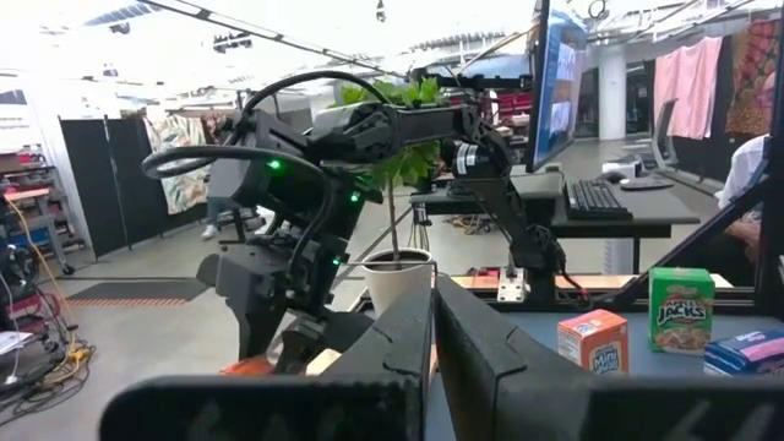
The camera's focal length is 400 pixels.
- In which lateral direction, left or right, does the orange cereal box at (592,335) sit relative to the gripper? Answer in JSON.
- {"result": "right"}
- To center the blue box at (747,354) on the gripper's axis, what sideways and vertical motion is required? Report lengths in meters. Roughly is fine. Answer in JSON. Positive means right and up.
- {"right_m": 0.33, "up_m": -0.19}
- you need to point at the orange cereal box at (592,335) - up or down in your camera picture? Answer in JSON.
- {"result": "down"}
